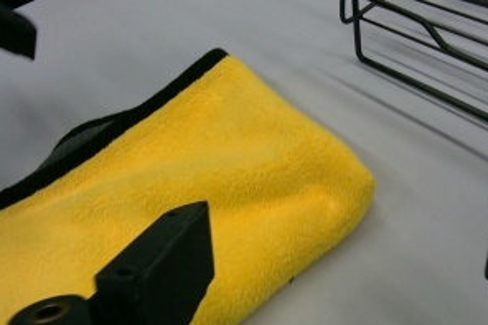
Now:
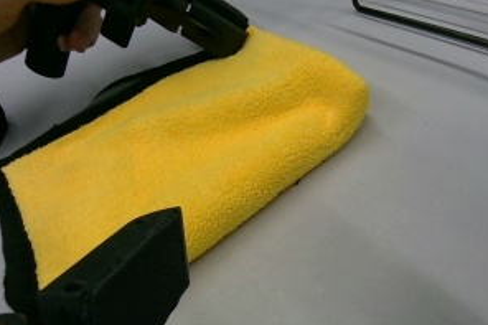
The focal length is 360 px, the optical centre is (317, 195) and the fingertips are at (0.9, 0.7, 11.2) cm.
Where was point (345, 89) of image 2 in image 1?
[349, 183]
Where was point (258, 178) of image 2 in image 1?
[248, 286]
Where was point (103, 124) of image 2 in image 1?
[62, 190]
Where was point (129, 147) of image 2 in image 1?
[98, 225]
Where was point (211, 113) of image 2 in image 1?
[195, 194]
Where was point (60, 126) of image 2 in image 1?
[11, 189]
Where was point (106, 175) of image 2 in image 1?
[69, 259]
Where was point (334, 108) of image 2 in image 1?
[335, 199]
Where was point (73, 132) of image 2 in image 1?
[27, 198]
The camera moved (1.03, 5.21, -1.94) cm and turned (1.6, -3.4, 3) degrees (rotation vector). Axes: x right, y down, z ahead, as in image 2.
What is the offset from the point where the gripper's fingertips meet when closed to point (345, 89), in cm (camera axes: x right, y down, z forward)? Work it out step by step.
Match in image 1: (349, 183)
Lens distortion: small
Without the rotation = (349, 183) rotated by (-1.6, 3.4, -3) degrees = (370, 191)
Parallax in y = 191 - 89 = 102 px
Pixels from centre = 191 - 195 = -4 px
Depth = (focal length × move down - pixels from centre × move ahead) / parallax = (360 × 5.21 - (-4) × (-1.94)) / 102 = (1875.6 - 7.76) / 102 = 1867.84 / 102 = 18.3 cm
Right of the camera = (x - centre x) × depth / focal length = (345 - 317) × 18.3 / 360 = 1.4 cm
Down from the camera = (y - centre y) × depth / focal length = (89 - 195) × 18.3 / 360 = -5.4 cm
Offset = (right, down, depth) - fingertips = (1.4, -5.4, 18.3) - (0.9, 0.7, 11.2) = (0.5, -6.1, 7.1) cm
Between the fingers? no
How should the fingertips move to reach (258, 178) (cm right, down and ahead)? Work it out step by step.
Match in image 1: (248, 286)
Lens distortion: small
Without the rotation = (248, 286) rotated by (-1.6, 3.4, -3) degrees = (275, 299)
Parallax in y = 299 - 178 = 121 px
Pixels from centre = 299 - 195 = 104 px
Depth = (focal length × move down - pixels from centre × move ahead) / parallax = (360 × 5.21 - 104 × (-1.94)) / 121 = (1875.6 - (-201.76)) / 121 = 2077.36 / 121 = 17.2 cm
Right of the camera = (x - centre x) × depth / focal length = (258 - 317) × 17.2 / 360 = -2.8 cm
Down from the camera = (y - centre y) × depth / focal length = (178 - 195) × 17.2 / 360 = -0.8 cm
Offset = (right, down, depth) - fingertips = (-2.8, -0.8, 17.2) - (0.9, 0.7, 11.2) = (-3.7, -1.5, 6.0) cm
Between the fingers? no
